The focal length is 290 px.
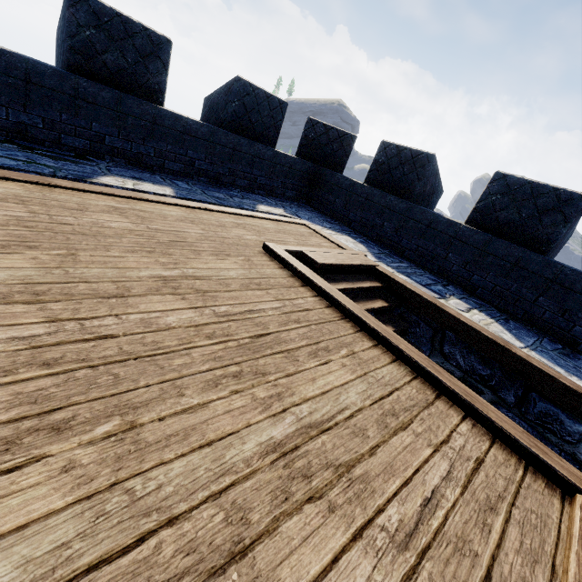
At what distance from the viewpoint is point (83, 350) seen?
138 centimetres

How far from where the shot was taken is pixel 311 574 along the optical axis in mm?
934

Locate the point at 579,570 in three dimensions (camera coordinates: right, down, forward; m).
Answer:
(1.19, 1.15, 1.19)

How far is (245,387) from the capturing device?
1.53m

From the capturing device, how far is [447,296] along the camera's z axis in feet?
14.8

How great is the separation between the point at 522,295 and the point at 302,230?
3685 millimetres

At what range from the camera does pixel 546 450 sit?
70.1 inches

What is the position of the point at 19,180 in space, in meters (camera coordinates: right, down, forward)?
(-2.61, -1.06, 2.80)

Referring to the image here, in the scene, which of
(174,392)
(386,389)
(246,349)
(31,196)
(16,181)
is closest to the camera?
(174,392)

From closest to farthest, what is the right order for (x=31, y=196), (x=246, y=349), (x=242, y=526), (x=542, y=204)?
(x=242, y=526), (x=246, y=349), (x=31, y=196), (x=542, y=204)

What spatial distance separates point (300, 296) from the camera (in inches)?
108

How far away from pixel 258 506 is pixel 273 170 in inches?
265

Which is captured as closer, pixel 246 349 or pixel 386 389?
pixel 246 349

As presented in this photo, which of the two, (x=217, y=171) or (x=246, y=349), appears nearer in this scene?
(x=246, y=349)

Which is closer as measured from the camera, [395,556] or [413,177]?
[395,556]

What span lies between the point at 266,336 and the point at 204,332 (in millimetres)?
418

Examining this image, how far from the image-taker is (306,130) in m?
7.48

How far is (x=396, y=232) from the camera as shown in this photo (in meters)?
6.09

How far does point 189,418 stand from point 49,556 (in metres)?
0.55

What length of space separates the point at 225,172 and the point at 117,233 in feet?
13.2

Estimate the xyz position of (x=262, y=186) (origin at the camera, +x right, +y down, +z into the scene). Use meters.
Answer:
(-0.67, -2.44, 6.82)

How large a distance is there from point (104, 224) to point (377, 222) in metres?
5.27

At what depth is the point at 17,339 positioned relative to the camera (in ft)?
4.30
